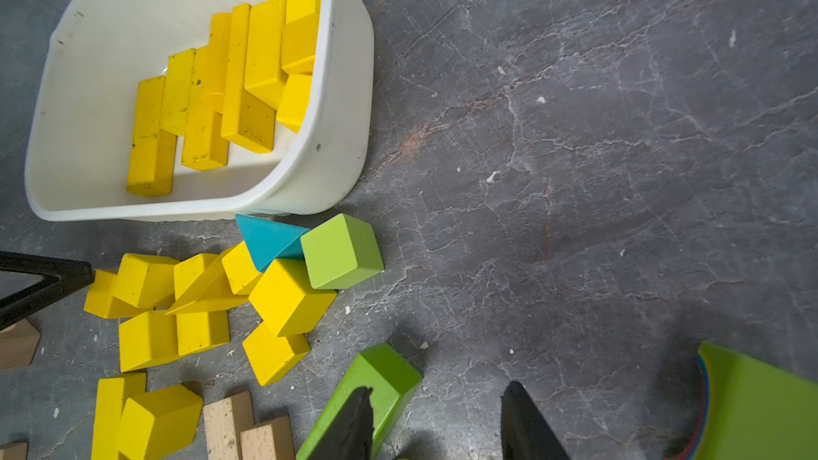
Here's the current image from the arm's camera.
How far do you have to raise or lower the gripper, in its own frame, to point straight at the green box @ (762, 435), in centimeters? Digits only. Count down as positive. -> +1.2
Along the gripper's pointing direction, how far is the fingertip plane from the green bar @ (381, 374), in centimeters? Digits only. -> 4.3
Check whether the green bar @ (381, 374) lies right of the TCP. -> No.
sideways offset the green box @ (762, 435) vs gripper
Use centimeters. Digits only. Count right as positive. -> +10.7
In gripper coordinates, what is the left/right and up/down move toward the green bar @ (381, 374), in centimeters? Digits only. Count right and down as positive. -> (-2.6, +3.5)
